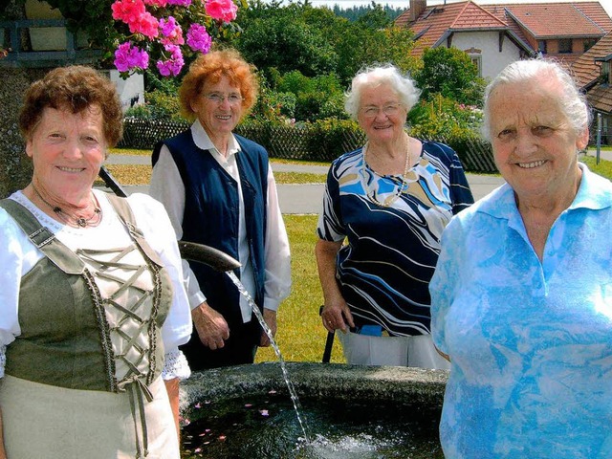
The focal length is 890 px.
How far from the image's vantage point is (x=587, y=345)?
2139 mm

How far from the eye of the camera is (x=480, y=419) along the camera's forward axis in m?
2.31

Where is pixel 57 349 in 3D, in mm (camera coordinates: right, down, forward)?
(-609, 295, 2188)

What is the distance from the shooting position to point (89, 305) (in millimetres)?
2197

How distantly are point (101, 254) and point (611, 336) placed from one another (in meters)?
1.28

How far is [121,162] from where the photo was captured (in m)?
20.4

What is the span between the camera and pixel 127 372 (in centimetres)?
227

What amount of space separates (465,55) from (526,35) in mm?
25374

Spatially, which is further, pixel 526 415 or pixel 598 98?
pixel 598 98

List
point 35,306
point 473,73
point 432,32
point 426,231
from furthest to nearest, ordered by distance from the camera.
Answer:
point 432,32 → point 473,73 → point 426,231 → point 35,306

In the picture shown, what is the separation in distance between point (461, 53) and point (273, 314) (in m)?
29.3

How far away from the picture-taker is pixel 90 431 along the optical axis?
2248mm

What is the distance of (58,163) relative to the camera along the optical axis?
91.1 inches

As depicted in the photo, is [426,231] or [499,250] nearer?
[499,250]

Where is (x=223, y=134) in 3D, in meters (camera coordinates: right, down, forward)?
(-0.38, -0.43, 4.07)

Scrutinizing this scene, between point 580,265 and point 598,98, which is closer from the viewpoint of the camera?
point 580,265

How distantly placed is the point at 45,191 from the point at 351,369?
2.00 m

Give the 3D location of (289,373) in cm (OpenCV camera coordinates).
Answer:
(-8, 65, 400)

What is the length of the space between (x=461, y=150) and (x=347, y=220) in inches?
680

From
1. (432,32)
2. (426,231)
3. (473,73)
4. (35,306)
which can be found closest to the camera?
(35,306)

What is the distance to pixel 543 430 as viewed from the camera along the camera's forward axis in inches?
86.9

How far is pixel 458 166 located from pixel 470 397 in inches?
70.3

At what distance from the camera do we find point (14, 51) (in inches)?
164
